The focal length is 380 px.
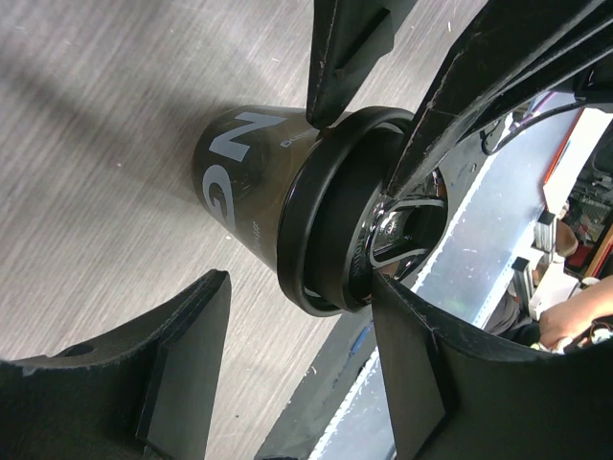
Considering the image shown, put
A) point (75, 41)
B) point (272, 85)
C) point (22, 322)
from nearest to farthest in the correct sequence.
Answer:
point (75, 41) < point (22, 322) < point (272, 85)

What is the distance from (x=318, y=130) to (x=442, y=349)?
8.8 centimetres

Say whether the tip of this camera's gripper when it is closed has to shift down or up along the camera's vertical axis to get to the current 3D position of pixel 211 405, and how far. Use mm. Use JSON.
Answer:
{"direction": "down", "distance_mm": 38}

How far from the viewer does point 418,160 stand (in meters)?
0.108

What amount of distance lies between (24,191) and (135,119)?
53 millimetres

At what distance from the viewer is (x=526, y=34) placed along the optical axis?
0.232 ft

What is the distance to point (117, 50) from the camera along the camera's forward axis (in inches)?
6.00

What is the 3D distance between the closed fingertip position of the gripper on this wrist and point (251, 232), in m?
0.026

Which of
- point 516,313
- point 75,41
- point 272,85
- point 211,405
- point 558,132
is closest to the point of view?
point 211,405

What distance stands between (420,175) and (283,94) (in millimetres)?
127

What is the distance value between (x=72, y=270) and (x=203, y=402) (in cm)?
10.5

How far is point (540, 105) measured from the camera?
50.5 centimetres

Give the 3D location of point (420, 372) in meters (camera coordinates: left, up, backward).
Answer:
(-0.026, -0.032, -0.087)

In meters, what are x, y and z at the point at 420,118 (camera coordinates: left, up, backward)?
(-0.030, 0.030, -0.098)

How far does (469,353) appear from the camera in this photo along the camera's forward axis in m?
0.068

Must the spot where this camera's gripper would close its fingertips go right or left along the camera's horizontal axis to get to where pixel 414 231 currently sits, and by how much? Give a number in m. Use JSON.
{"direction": "right", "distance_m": 0.049}

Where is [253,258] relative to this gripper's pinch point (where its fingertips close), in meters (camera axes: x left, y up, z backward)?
(0.033, 0.001, -0.102)

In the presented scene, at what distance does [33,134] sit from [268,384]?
0.253 m

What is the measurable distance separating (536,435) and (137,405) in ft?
0.210

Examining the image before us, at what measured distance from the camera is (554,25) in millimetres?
67

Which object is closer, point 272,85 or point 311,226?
point 311,226

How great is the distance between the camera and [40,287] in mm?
166

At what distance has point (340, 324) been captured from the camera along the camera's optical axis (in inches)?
14.46

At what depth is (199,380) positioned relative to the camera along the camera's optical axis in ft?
0.348

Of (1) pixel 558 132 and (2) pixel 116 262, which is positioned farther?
(1) pixel 558 132

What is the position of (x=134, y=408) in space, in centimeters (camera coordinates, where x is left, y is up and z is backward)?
(3.1, -3.1, -6.6)

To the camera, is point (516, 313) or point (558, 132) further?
point (516, 313)
